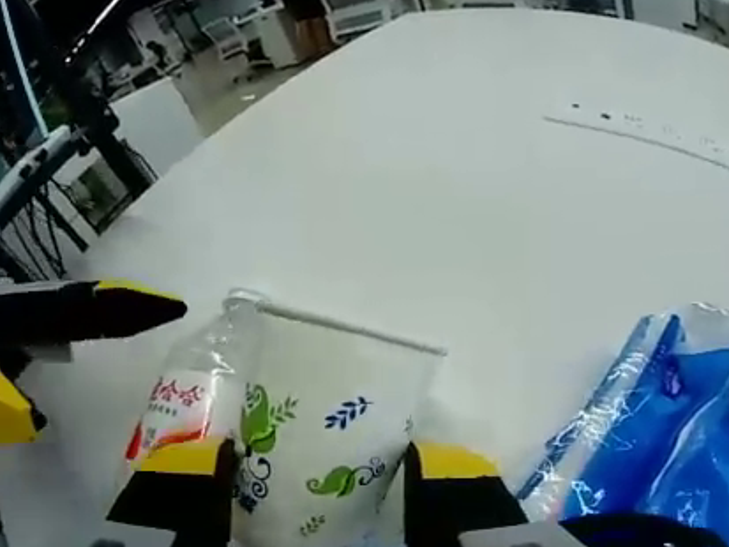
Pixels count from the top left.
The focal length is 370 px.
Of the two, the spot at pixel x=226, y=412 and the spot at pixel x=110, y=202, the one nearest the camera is the spot at pixel x=226, y=412.
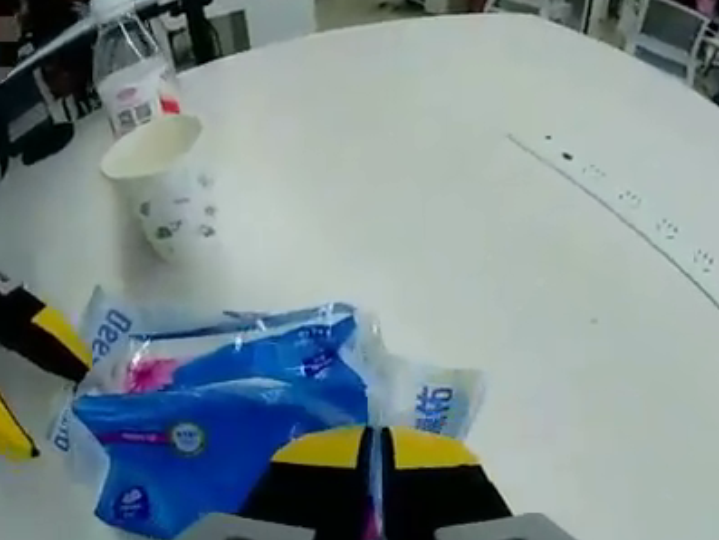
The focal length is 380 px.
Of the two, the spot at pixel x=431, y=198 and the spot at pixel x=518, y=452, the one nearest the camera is the spot at pixel x=518, y=452.
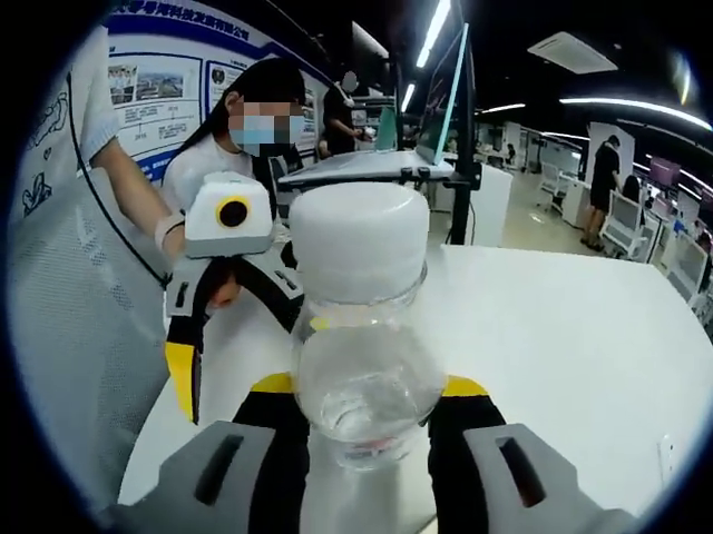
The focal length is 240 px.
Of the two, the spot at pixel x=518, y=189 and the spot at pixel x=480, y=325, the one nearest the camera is the spot at pixel x=480, y=325.
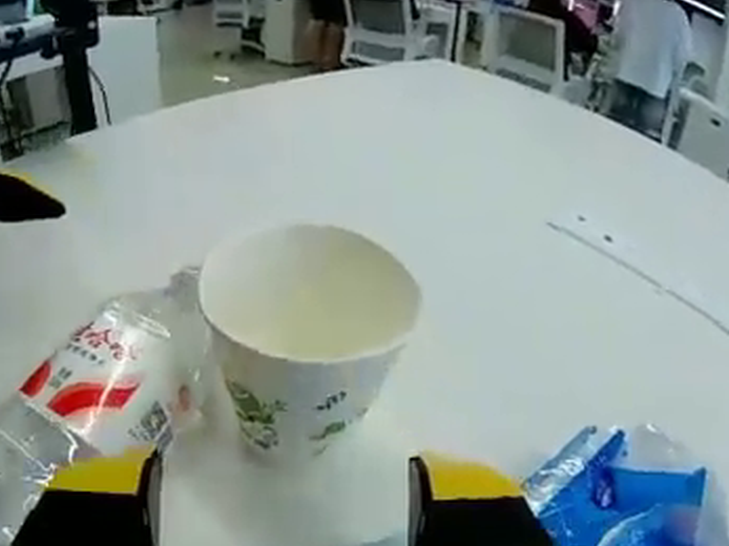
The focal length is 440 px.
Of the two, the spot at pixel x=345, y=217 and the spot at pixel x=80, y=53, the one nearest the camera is the spot at pixel x=345, y=217.
